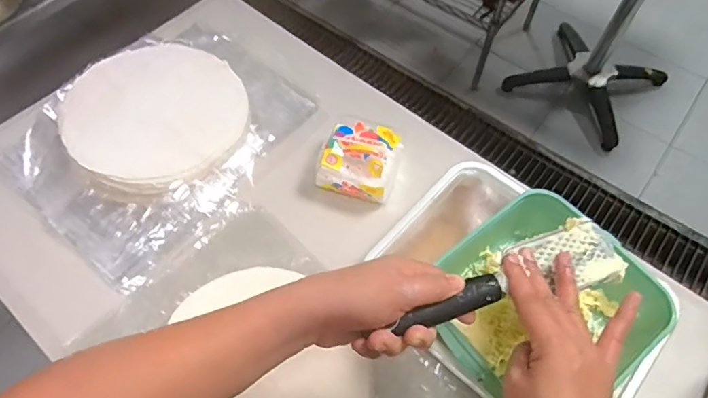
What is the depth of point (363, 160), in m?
0.655
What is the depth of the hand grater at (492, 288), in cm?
39.9
